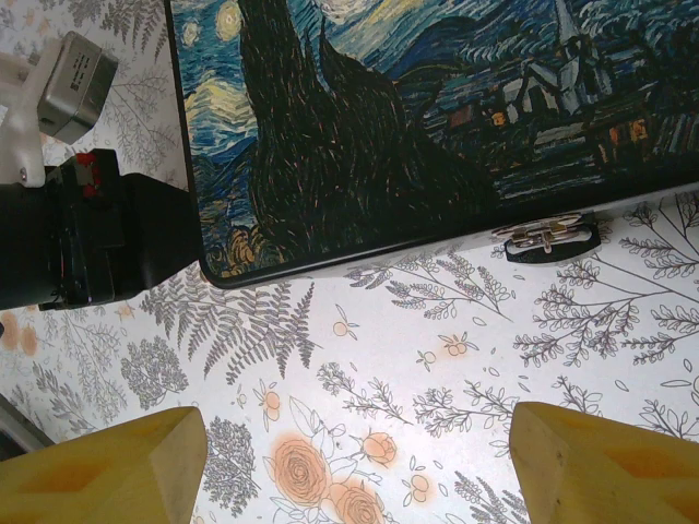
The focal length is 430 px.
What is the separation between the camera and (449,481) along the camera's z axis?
205 mm

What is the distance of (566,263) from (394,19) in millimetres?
120

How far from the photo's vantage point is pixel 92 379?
1.156ft

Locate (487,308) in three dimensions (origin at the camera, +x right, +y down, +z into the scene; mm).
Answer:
(62, 22, 197)

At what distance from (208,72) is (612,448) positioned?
0.172 metres

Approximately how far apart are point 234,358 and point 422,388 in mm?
127

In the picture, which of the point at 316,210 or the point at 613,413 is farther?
the point at 613,413

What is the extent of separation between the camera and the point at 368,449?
22.7 centimetres

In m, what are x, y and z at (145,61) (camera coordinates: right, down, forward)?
(-0.155, -0.150, 0.317)

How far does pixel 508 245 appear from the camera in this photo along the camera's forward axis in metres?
0.146

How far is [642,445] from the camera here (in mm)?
71

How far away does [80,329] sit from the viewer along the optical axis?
361 millimetres

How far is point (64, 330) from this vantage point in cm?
37.3

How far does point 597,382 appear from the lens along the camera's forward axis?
175 mm

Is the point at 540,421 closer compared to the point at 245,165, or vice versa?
the point at 540,421

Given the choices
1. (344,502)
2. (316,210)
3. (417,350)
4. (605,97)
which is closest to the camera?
(605,97)

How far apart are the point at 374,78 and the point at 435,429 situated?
0.163 m

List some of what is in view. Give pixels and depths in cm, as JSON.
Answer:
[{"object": "small dark padlock", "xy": [544, 236], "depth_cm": 12.9}, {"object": "Starry Night box", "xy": [415, 109], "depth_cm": 12.3}]
